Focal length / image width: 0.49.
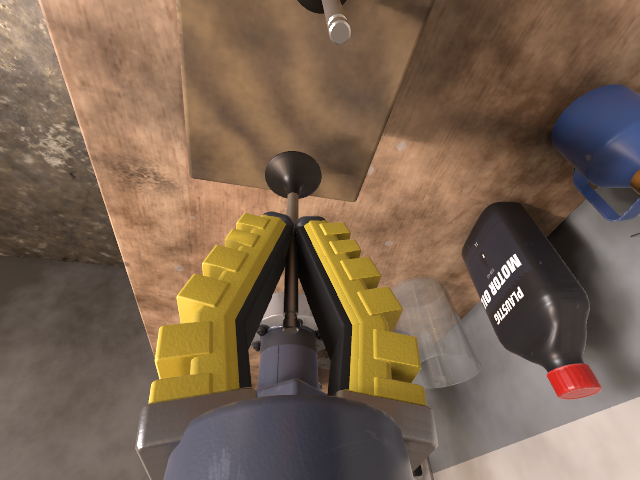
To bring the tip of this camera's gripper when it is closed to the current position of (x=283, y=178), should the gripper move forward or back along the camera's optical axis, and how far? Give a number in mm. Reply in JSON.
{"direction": "forward", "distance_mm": 33}

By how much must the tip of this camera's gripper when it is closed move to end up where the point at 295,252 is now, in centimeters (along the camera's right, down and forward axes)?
(0.1, -0.3, 0.2)

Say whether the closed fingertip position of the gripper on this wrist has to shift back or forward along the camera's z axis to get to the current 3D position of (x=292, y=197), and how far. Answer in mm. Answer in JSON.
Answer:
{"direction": "forward", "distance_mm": 24}

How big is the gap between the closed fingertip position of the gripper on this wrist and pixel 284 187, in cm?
4.9

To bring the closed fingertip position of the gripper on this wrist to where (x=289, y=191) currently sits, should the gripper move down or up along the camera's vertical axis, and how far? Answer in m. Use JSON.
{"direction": "up", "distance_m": 0.030}

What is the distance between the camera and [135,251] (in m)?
0.475

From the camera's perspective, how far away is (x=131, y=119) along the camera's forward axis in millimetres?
332

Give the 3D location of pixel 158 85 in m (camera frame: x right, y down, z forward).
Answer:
(-0.153, -0.146, 0.309)

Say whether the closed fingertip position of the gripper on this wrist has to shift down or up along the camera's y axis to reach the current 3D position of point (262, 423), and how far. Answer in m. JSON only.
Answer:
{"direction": "down", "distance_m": 0.023}

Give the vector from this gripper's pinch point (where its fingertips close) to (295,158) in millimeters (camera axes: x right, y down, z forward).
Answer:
(-1, -45, 30)

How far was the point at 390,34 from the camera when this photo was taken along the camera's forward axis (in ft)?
0.493

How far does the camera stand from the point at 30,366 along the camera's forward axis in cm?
142.3

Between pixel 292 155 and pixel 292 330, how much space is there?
0.084 metres

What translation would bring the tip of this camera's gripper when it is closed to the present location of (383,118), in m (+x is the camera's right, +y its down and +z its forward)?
(0.045, -0.074, 0.058)

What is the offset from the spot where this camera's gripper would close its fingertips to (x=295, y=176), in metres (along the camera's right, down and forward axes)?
(-0.001, -0.037, 0.032)

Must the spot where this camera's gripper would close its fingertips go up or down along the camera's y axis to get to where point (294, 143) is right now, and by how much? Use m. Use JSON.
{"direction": "up", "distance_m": 0.063}

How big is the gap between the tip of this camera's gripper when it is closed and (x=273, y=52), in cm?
10.2

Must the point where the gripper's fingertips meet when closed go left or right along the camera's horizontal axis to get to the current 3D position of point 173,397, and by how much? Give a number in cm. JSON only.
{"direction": "left", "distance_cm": 1.9}
